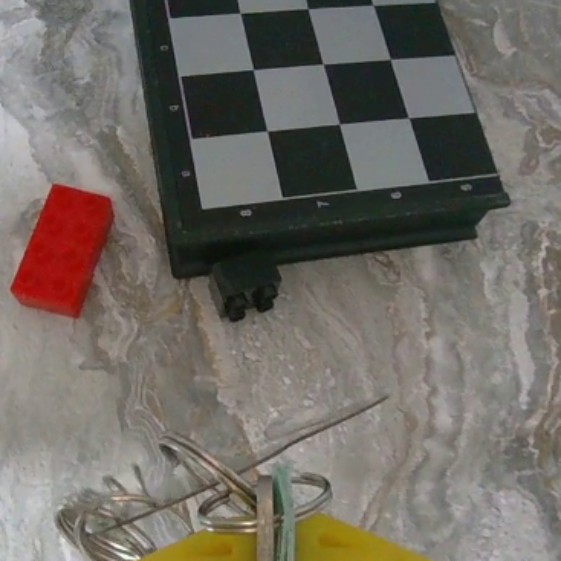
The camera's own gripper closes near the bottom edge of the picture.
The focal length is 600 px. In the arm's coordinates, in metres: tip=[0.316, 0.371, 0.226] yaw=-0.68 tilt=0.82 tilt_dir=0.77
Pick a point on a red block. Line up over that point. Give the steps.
Red block: pixel (54, 275)
Going straight down, the gripper lands at: (217, 555)
Error right in the picture ≈ -0.084 m
Error up in the picture ≈ 0.130 m
Picture right, in the arm's axes = (cos(yaw), sin(yaw)) = (cos(-0.68), sin(-0.68)) = (0.778, -0.629)
Picture up, in the arm's axes = (-sin(yaw), cos(yaw)) = (0.629, 0.778)
Move = error right × picture right + error up × picture up = -0.084 × (0.778, -0.629) + 0.130 × (0.629, 0.778) = (0.016, 0.154) m
New position = tip + move = (0.316, 0.371) + (0.016, 0.154) = (0.332, 0.525) m
Distance to move = √(0.016² + 0.154²) = 0.155 m
Lined up before moving (within 0.02 m)? 0.155 ≥ 0.02, so no
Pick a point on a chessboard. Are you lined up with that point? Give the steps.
Chessboard: pixel (318, 130)
Going straight down, the gripper lands at: (217, 555)
Error right in the picture ≈ 0.049 m
Error up in the picture ≈ 0.208 m
Picture right, in the arm's axes = (cos(yaw), sin(yaw)) = (cos(-0.68), sin(-0.68)) = (0.778, -0.629)
Picture up, in the arm's axes = (-sin(yaw), cos(yaw)) = (0.629, 0.778)
Move = error right × picture right + error up × picture up = 0.049 × (0.778, -0.629) + 0.208 × (0.629, 0.778) = (0.169, 0.131) m
New position = tip + move = (0.316, 0.371) + (0.169, 0.131) = (0.485, 0.502) m
Distance to move = √(0.169² + 0.131²) = 0.214 m
Lined up (within 0.02 m)? 0.214 ≥ 0.02, so no
